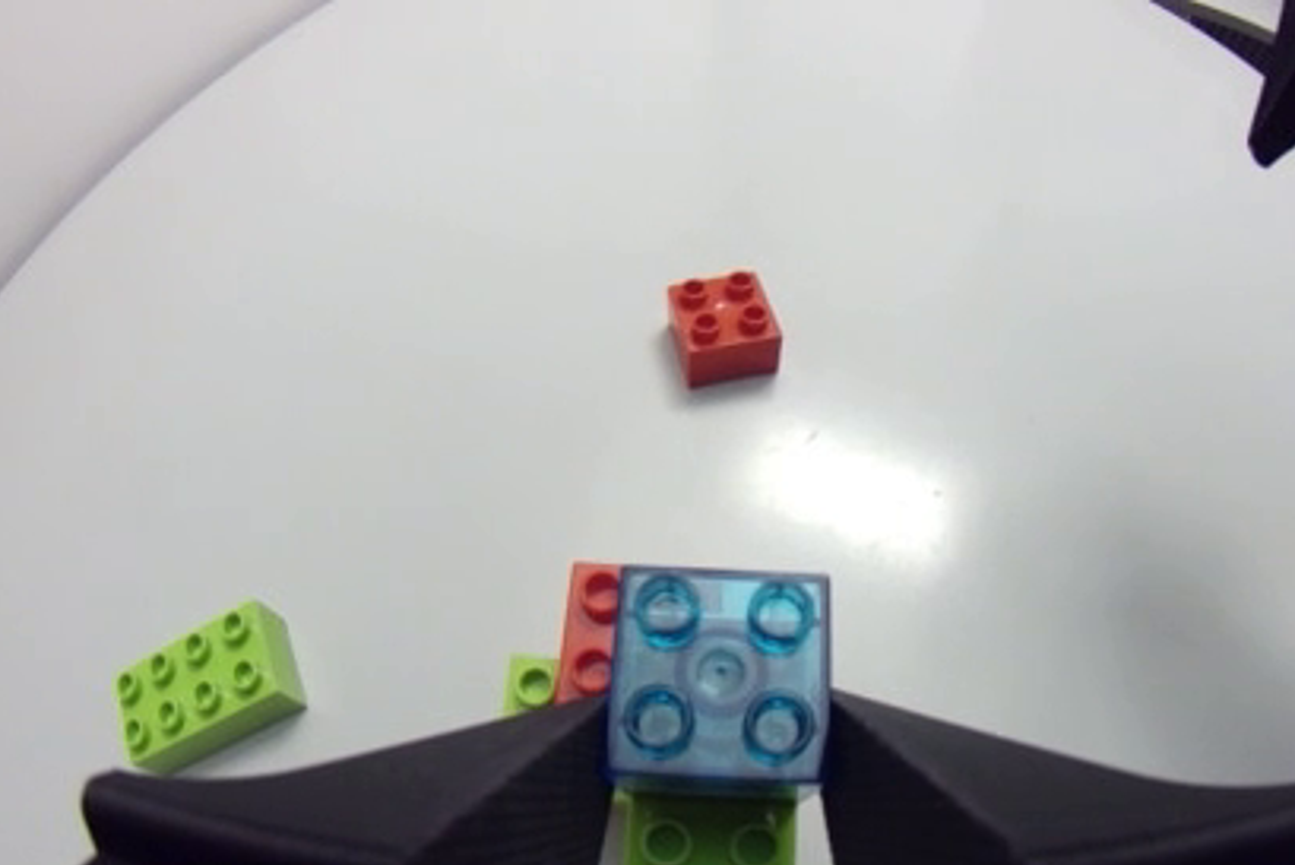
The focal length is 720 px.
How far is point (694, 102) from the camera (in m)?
0.323
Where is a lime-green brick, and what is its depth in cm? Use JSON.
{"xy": [530, 670], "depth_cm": 15.2}
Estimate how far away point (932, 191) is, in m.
0.293
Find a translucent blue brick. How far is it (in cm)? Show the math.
Position in the image: (720, 663)
Edge pixels: (714, 791), (724, 573)
Size in pixels = √((724 - 714)² + (791 - 573)²) = 218 px
True size ≈ 3.1 cm
Depth = focal length × true size / size in pixels = 720 × 3.1 / 218 = 10.2 cm
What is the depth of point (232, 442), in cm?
22.9
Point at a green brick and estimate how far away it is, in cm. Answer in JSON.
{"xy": [213, 685], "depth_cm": 16.6}
